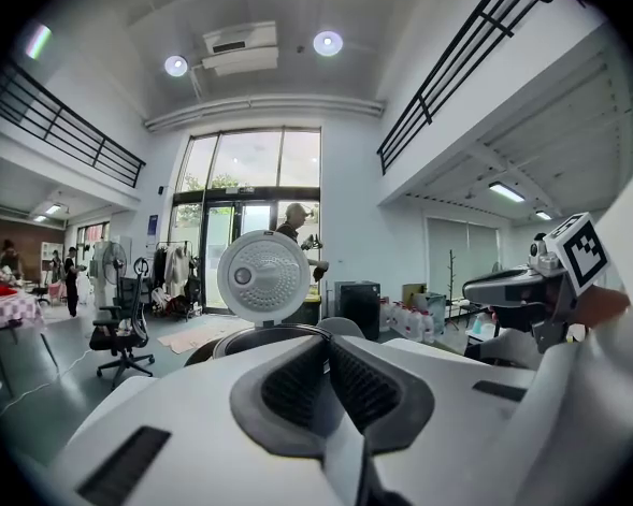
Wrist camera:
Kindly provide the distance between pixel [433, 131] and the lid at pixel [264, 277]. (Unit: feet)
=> 8.5 feet
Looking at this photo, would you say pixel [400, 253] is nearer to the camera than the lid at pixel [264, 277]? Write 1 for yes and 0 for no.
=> 0
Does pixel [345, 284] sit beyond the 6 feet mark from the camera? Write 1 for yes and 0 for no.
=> 1
